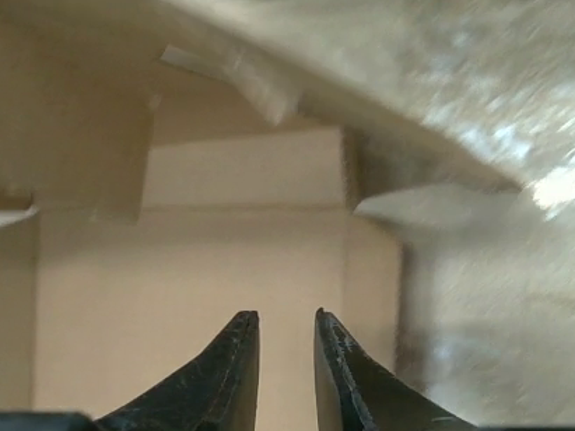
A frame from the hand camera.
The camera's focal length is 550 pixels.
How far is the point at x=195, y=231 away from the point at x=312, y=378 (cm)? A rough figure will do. 8 cm.
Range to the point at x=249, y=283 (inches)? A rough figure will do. 9 in.
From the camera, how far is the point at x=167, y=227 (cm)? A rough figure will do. 25 cm.
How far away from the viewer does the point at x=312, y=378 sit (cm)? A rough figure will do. 20 cm.
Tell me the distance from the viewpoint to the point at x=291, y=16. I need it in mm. 221 mm.
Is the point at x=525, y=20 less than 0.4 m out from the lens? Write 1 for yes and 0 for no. 1
